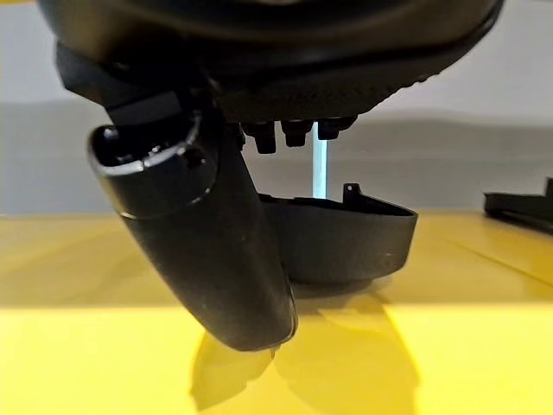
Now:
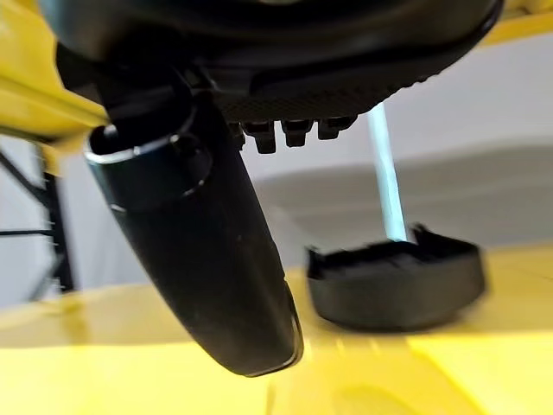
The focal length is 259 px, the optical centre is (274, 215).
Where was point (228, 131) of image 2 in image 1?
on the gripper
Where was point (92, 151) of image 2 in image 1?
on the gripper
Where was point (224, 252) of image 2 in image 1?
on the gripper
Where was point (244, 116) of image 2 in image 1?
on the gripper
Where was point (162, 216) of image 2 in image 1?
on the gripper
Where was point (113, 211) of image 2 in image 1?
on the gripper
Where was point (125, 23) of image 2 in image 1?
on the gripper
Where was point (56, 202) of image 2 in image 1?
out of view
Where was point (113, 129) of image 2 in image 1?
on the gripper
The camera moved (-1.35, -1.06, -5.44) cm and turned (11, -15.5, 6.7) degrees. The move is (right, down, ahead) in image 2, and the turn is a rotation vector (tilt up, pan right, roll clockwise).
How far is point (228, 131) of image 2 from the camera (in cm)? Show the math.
In image 1: it moves with the camera, so can't triangulate
Depth by eye ≈ 6.3 cm
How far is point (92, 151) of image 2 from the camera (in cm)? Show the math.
In image 1: it moves with the camera, so can't triangulate
Depth by eye ≈ 5.5 cm
